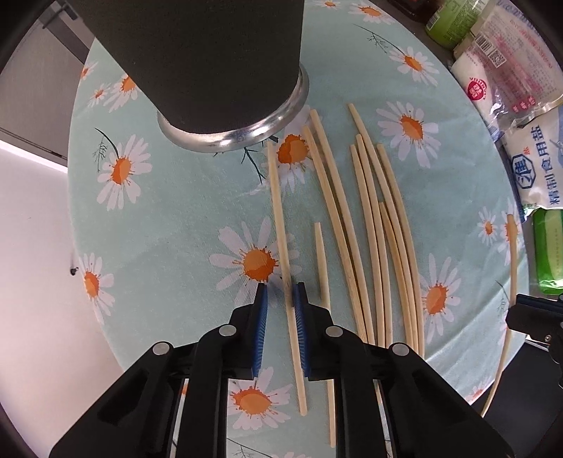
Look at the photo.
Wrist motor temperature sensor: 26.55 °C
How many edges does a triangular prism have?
Nine edges
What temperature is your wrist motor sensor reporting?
26.55 °C
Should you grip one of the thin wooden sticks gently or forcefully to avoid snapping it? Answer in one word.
Gently
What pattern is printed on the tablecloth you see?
White daisies with orange centers
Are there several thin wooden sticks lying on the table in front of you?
Yes, there are.
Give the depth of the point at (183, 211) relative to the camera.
Depth: 13.1 centimetres.
